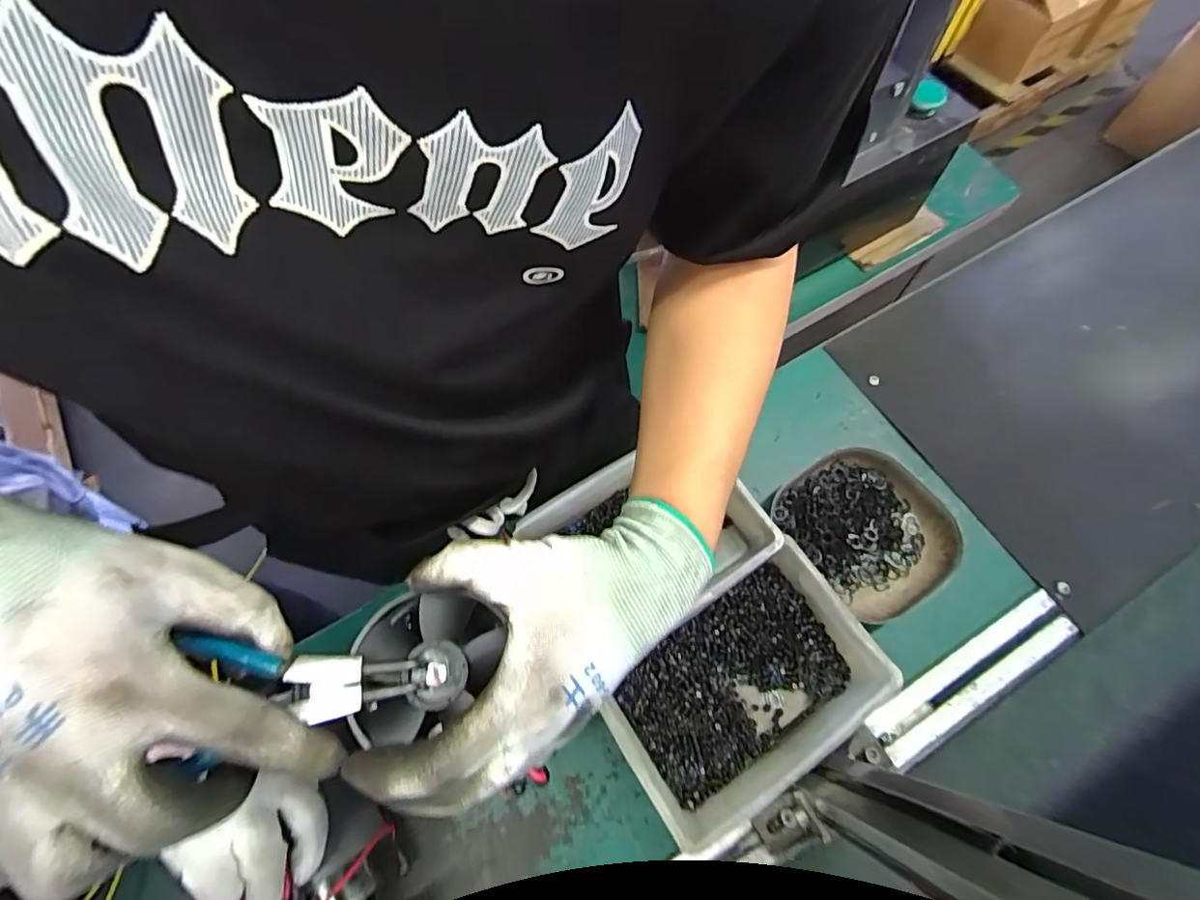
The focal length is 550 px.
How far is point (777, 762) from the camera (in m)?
0.41
